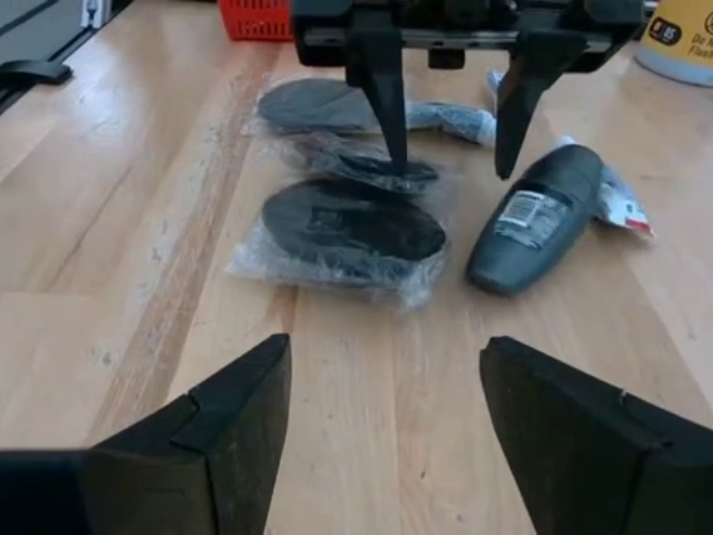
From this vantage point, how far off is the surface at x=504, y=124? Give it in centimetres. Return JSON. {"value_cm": 25.6}
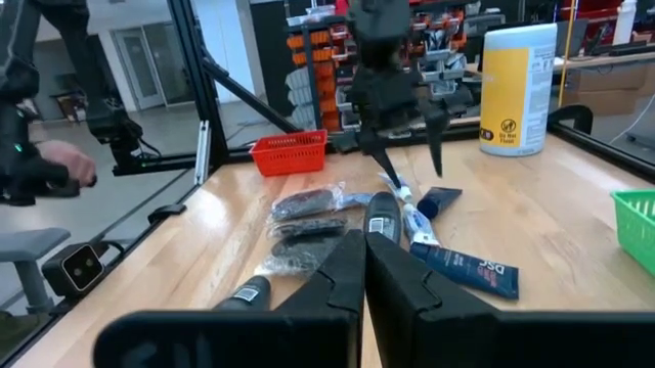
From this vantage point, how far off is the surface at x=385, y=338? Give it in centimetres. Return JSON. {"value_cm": 8.0}
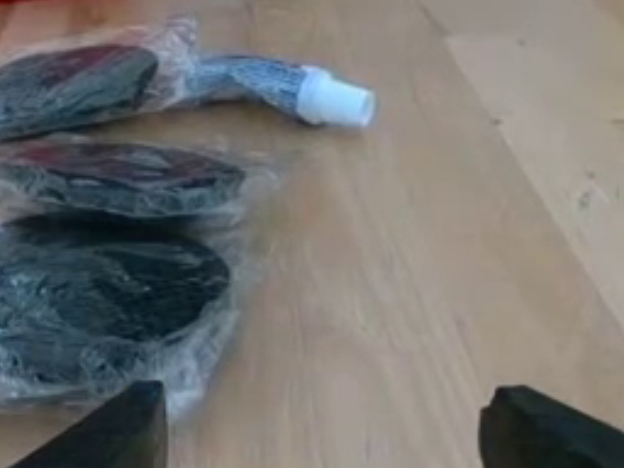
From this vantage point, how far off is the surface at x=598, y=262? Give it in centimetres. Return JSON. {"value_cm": 27.2}
